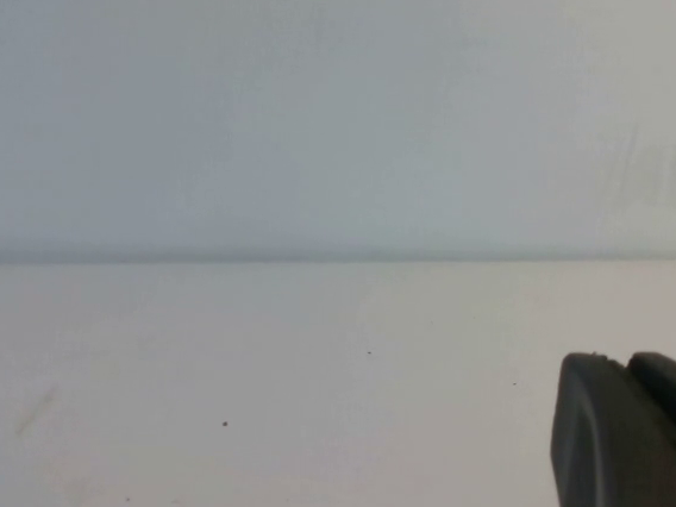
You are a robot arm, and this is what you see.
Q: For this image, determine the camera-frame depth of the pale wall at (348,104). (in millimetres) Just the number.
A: 733
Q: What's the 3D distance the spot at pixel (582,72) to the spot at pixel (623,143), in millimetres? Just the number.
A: 90
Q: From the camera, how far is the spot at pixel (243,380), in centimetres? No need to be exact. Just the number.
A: 56
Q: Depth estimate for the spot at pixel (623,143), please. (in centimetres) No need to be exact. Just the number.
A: 75
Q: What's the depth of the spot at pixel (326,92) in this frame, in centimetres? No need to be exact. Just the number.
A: 73
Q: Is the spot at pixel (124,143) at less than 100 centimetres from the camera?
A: yes
